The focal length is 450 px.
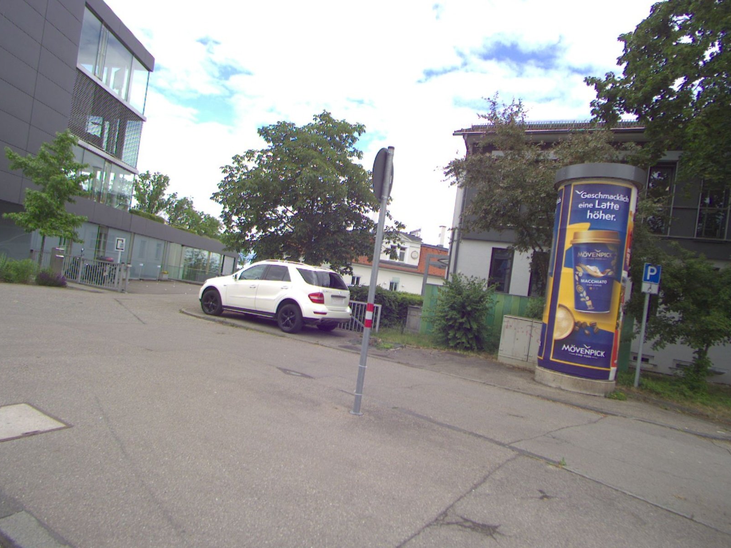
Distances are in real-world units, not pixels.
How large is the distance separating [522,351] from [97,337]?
364 inches

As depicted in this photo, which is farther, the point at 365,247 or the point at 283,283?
the point at 365,247

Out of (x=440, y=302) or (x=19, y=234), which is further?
(x=19, y=234)

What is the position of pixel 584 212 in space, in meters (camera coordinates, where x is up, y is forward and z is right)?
(1.13, 8.57, 4.12)

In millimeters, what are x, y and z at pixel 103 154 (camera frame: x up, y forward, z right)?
(6082, 23960, -13850)

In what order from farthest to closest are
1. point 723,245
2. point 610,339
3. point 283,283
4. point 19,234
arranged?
point 19,234 → point 723,245 → point 283,283 → point 610,339

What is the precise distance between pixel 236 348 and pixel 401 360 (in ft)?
11.9

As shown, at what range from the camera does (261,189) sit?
14.8 m

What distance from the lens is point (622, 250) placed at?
27.6 feet

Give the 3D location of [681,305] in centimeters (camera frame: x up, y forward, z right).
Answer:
(-74, 1083, 756)

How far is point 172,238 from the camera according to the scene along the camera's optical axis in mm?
33858

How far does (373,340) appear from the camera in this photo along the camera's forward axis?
11576 mm

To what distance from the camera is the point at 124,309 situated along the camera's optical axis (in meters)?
12.2

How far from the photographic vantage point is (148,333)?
28.6 feet

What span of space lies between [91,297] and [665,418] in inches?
605

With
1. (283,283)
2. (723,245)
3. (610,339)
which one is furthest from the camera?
(723,245)

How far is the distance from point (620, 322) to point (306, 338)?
6.86 metres

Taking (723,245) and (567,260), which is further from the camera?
(723,245)

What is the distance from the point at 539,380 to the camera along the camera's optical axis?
351 inches

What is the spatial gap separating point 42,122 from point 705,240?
1005 inches

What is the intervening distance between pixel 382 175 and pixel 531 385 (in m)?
5.34

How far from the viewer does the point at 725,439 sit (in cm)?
617

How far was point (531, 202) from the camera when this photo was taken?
36.3ft
